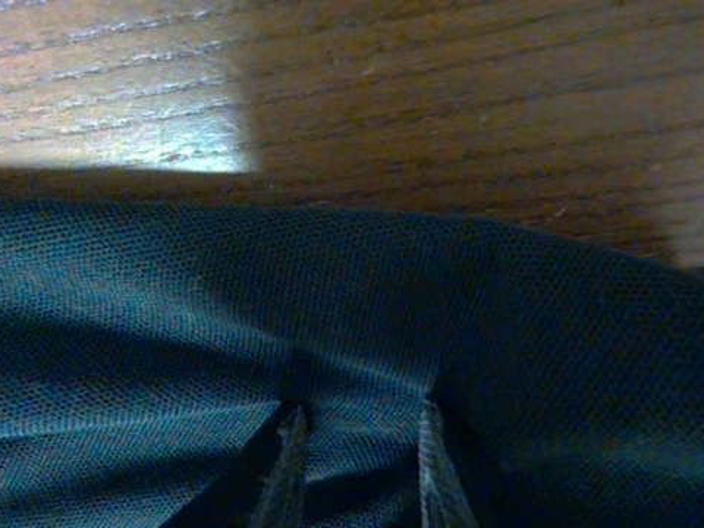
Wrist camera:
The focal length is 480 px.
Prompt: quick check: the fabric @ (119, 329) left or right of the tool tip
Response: left

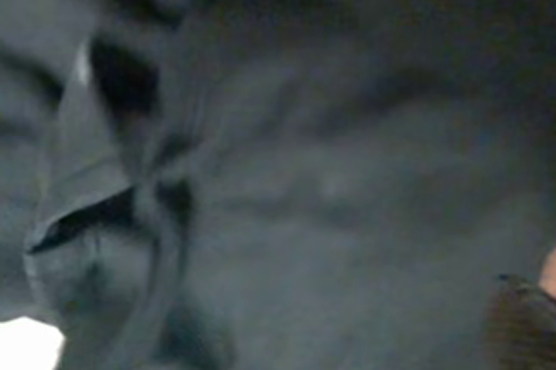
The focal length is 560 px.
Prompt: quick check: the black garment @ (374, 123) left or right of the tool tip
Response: right

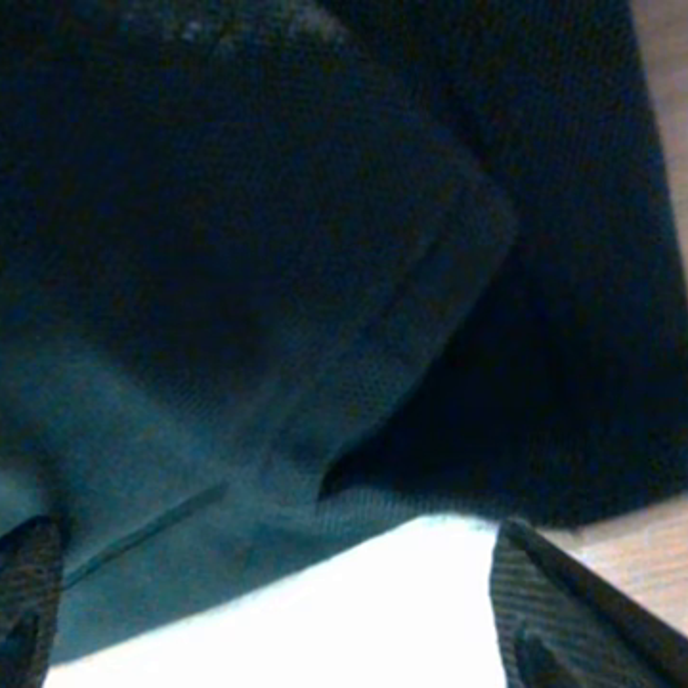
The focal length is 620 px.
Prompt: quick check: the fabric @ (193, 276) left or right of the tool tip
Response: left

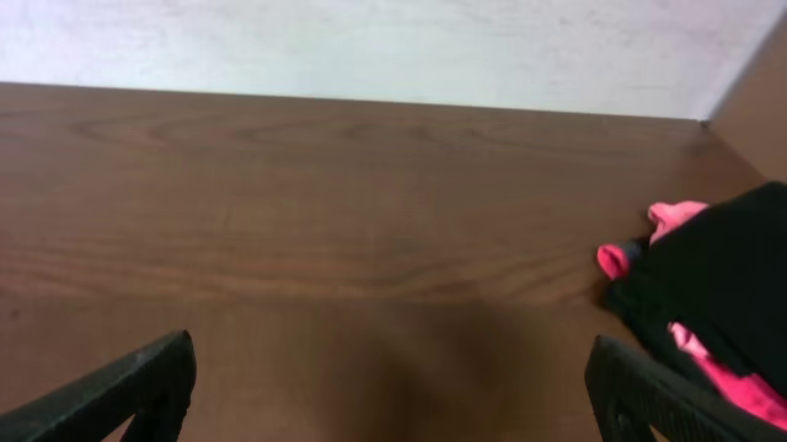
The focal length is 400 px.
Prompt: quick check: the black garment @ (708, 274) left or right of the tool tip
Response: right

